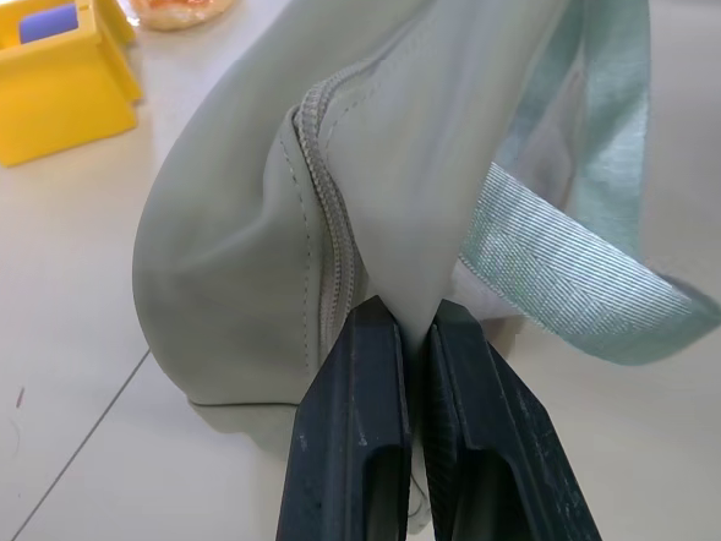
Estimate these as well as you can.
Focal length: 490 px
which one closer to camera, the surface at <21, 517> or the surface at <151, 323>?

The surface at <151, 323>, I think.

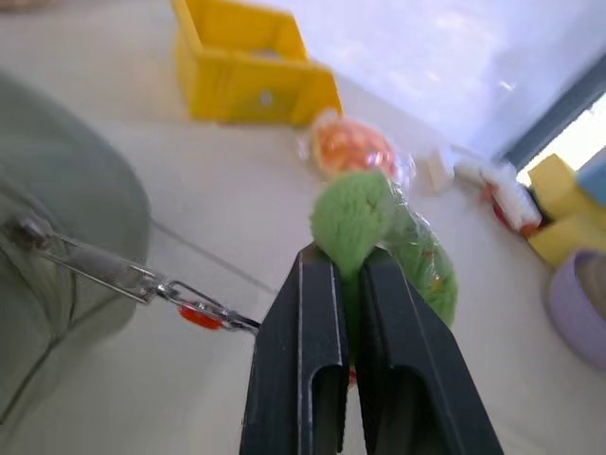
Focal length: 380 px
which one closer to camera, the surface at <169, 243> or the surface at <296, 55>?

The surface at <169, 243>, I think.

